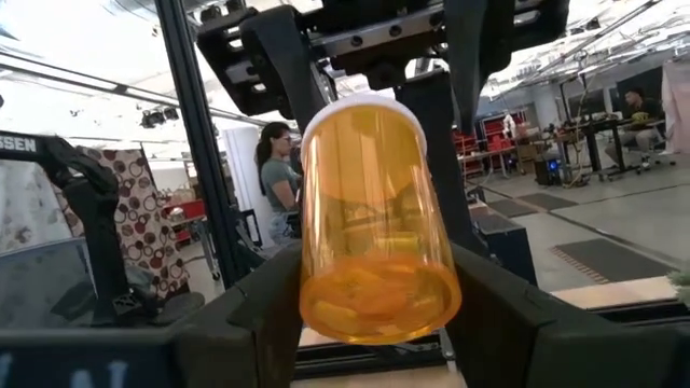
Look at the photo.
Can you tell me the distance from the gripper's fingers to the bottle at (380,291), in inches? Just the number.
0.9
